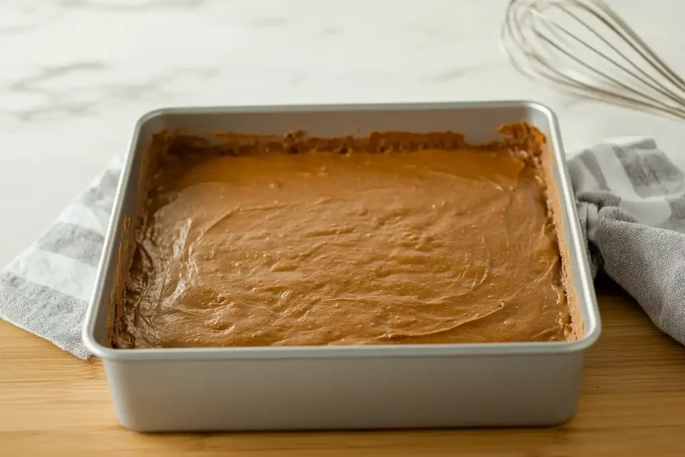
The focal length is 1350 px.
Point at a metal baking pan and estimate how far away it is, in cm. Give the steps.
Position in the image: (346, 369)
Opposite edges: (83, 332), (593, 303)
Span in the image = √((593 - 83)² + (332 - 303)²) = 511 px
True span ≈ 23.5 cm
Depth = focal length · true span / span in the image = 1350 · 23.5 / 511 = 62.1 cm
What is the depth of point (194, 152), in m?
0.785
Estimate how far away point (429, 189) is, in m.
0.759
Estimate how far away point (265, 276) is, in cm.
69.6
